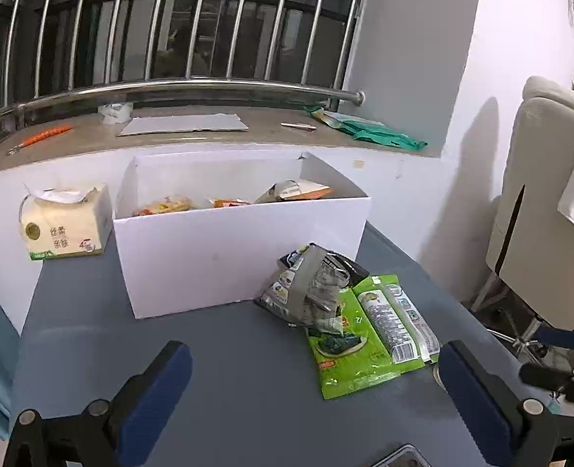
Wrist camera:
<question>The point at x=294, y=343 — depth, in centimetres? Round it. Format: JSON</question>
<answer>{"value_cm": 29}</answer>
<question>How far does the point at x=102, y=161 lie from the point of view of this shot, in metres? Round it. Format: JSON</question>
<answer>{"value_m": 0.43}</answer>
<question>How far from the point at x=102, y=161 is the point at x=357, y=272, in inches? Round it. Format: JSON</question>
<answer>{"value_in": 17}</answer>
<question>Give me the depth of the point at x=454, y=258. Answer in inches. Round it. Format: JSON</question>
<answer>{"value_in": 40}</answer>
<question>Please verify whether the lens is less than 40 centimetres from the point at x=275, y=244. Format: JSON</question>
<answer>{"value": true}</answer>
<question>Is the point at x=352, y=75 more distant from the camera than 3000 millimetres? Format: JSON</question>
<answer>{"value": false}</answer>
